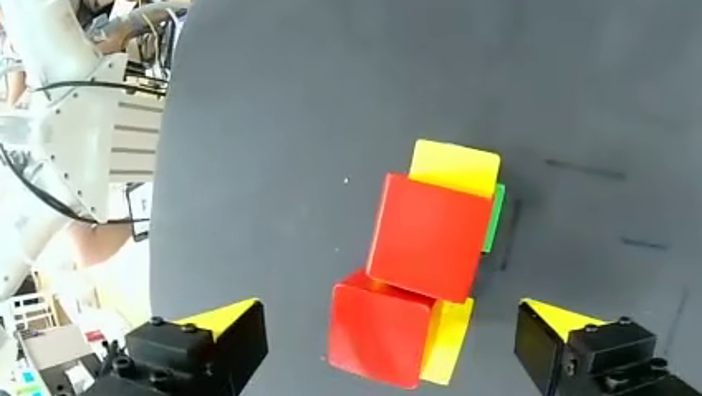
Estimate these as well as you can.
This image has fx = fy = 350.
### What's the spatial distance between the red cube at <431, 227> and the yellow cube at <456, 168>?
0.033 m

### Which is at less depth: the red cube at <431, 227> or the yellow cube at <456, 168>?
the red cube

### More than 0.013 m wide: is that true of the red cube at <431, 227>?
yes

